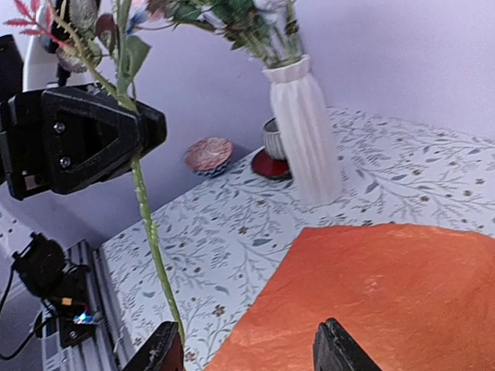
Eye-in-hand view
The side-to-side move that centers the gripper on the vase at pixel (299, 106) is 0.08 meters to the right.
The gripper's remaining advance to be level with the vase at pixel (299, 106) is 0.37 meters.
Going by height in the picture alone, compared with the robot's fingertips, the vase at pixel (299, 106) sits higher.
